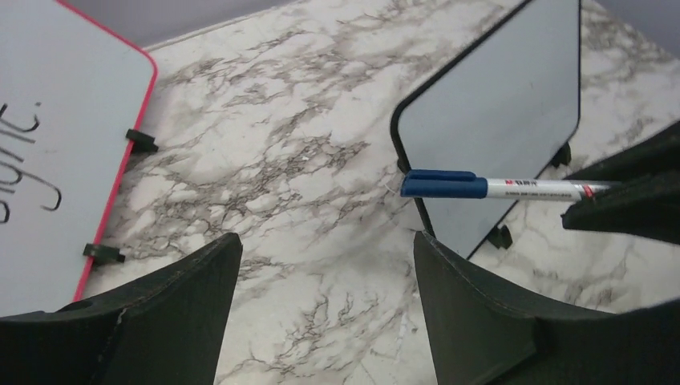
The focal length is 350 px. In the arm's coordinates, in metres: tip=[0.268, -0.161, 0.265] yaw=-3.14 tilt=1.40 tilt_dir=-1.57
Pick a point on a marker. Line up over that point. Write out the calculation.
Marker: at (428, 184)
Going straight down, the gripper lands at: (332, 333)
Error right in the picture ≈ 0.049 m
Error up in the picture ≈ 0.032 m
Picture right, in the arm's axes = (cos(yaw), sin(yaw)) = (cos(-3.14), sin(-3.14)) = (-1.000, -0.002)
Picture up, in the arm's axes = (-sin(yaw), cos(yaw)) = (0.002, -1.000)
Move = error right · picture right + error up · picture up = 0.049 · (-1.000, -0.002) + 0.032 · (0.002, -1.000) = (-0.049, -0.032) m
New position = tip + move = (0.268, -0.161) + (-0.049, -0.032) = (0.219, -0.193) m
Distance to move = √((-0.049)² + (-0.032)²) = 0.059 m
Already lined up (within 0.02 m)? 0.059 ≥ 0.02, so no
